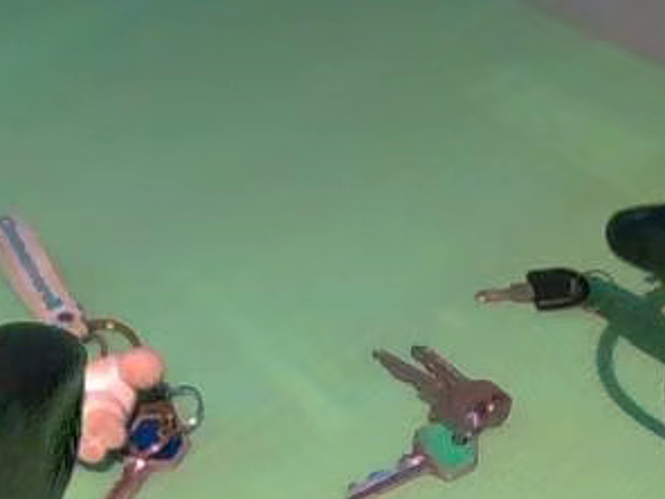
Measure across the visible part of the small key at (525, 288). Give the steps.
Actual size ≈ 3.9 cm
Endpoints: (490, 288), (589, 288)
Size in the image = 589 − 490 = 99 px
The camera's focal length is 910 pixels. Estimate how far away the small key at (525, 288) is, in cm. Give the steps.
Depth = focal length × actual size ÷ size in the image = 910 × 3.9 ÷ 99 = 35.8 cm
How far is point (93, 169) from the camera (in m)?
0.413
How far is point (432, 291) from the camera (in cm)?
36.9
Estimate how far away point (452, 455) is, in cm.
31.4
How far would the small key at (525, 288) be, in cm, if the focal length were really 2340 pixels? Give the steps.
Depth = focal length × actual size ÷ size in the image = 2340 × 3.9 ÷ 99 = 92.2 cm
